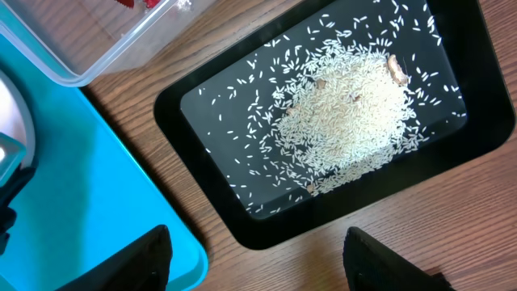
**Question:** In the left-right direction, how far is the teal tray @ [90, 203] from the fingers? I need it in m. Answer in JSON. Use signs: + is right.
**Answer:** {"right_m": -0.205}

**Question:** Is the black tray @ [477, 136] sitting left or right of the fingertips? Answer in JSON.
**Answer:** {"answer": "right"}

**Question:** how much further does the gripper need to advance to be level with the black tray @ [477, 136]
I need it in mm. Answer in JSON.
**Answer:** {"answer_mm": 160}

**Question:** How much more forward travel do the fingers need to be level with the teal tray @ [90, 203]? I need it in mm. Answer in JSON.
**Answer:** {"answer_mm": 188}

